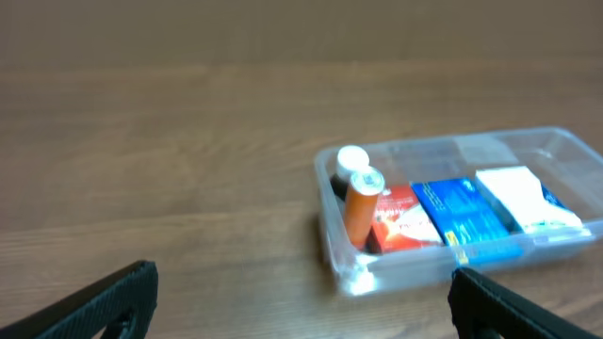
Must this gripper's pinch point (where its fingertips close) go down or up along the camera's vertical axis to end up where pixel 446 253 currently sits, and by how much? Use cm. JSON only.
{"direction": "down", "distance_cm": 3.6}

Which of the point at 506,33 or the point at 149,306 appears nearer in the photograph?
the point at 149,306

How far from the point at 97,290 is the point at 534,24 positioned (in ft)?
2.93

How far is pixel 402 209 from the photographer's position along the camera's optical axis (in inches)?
14.10

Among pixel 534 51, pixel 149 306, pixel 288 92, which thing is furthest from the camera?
pixel 534 51

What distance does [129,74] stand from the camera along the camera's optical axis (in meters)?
0.58

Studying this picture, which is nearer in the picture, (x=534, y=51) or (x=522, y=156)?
(x=522, y=156)

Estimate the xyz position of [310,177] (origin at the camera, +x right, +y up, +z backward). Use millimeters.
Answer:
(11, -10, -430)

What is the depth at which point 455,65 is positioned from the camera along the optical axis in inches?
26.92

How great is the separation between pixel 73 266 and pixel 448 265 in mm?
384

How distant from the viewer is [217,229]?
1.197ft

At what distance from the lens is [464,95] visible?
23.75 inches

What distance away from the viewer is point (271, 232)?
0.37m

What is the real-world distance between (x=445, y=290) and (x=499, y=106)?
421 millimetres

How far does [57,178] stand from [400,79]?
0.61 m

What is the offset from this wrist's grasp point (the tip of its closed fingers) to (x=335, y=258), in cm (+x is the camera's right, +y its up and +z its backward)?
(3.2, -4.8, -18.9)

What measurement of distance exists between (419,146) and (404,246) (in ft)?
0.36

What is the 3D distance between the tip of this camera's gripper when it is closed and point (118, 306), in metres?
0.05

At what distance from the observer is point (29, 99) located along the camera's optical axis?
0.51 metres

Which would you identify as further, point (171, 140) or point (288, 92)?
point (288, 92)

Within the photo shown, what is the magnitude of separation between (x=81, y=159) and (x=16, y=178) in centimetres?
7.5

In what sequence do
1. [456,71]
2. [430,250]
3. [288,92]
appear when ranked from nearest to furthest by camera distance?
[430,250] → [288,92] → [456,71]

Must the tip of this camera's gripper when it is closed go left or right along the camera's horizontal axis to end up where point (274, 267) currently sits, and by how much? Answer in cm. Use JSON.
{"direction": "left", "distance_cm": 3.0}

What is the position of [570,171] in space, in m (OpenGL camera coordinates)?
(0.325, -0.002, -0.367)

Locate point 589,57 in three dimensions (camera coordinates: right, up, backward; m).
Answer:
(0.710, 0.279, -0.751)

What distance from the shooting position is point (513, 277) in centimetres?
34.4

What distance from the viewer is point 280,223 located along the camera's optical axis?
0.38 metres
